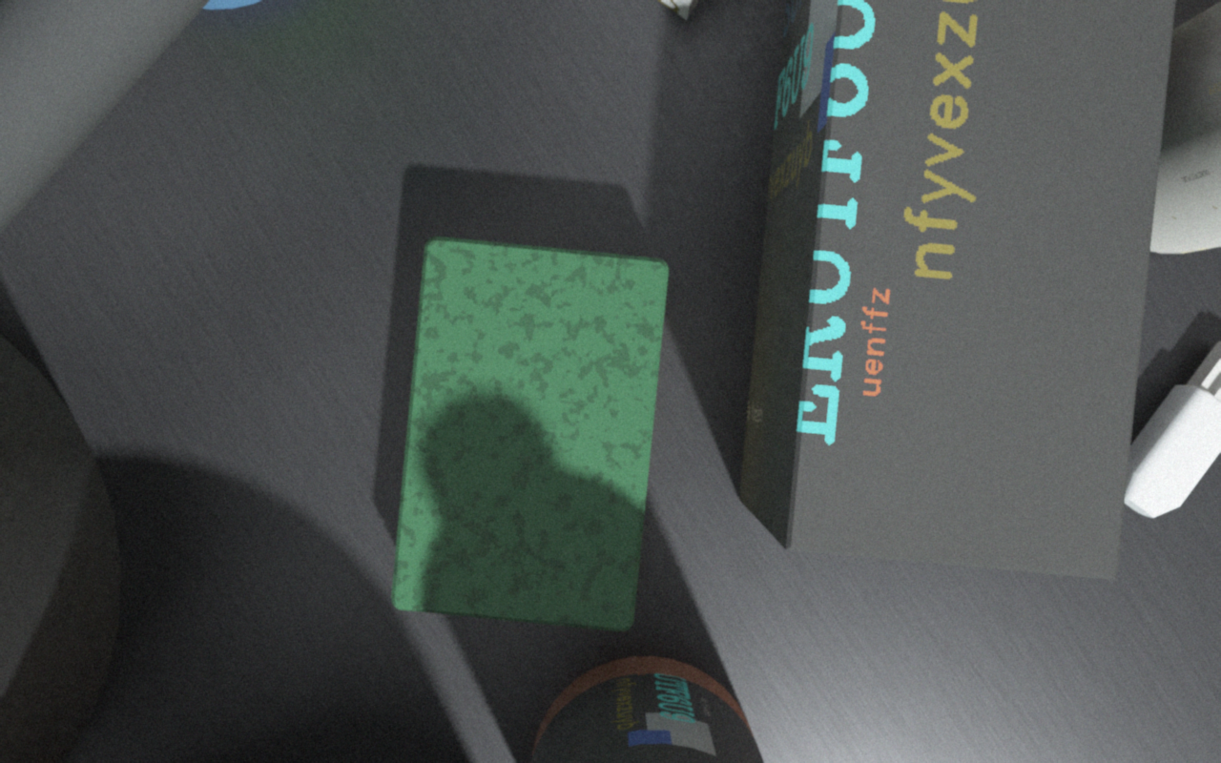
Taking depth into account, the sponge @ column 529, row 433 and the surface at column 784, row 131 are 95 mm apart.
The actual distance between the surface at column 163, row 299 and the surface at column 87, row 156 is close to 42 mm.
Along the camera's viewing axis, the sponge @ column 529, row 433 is 243 mm out.
